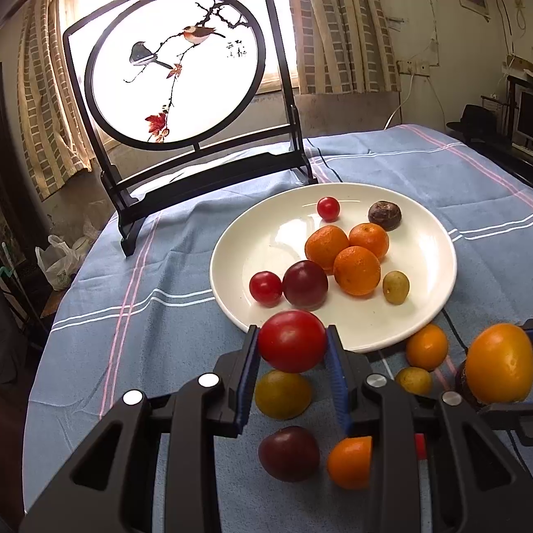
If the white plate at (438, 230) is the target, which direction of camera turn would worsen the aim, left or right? left
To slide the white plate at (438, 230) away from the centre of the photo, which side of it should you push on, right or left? left
